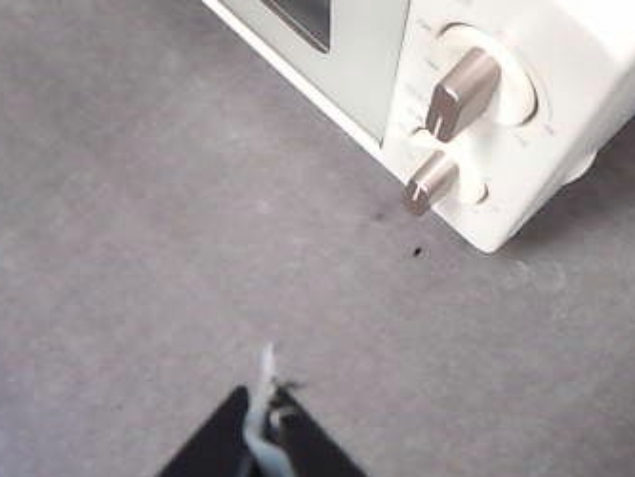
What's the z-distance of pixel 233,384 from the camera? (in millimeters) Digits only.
377

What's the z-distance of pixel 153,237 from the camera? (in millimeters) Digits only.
394

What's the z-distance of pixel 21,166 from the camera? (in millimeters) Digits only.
403

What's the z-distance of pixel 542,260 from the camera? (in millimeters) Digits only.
392

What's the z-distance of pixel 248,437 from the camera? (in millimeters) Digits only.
112

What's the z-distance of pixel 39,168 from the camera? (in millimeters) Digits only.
403

